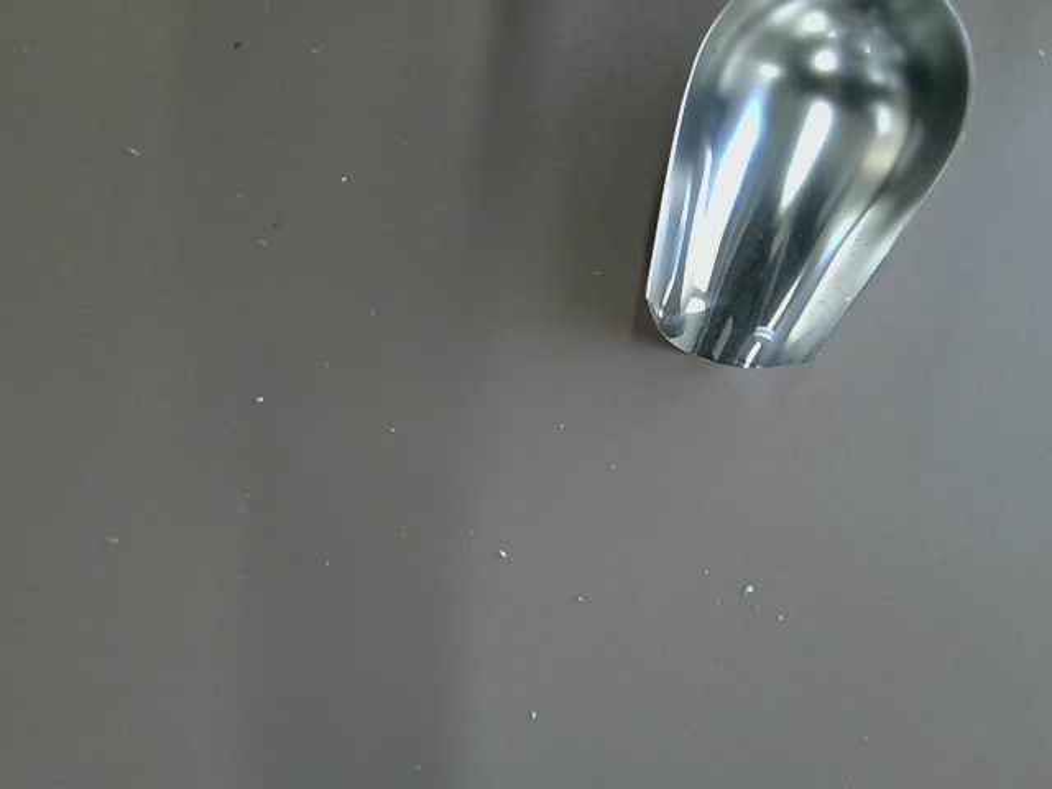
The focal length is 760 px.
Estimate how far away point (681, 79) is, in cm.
30.4
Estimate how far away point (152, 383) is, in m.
0.312
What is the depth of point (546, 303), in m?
0.309
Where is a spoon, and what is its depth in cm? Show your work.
Position in the image: (824, 110)
Edge pixels: (673, 149), (923, 199)
Apparent size = sqrt((923 - 673)**2 + (199 - 149)**2) = 255 px
Physical size ~ 9.2 cm
Distance = focal length * physical size / apparent size = 760 * 9.2 / 255 = 27.4 cm
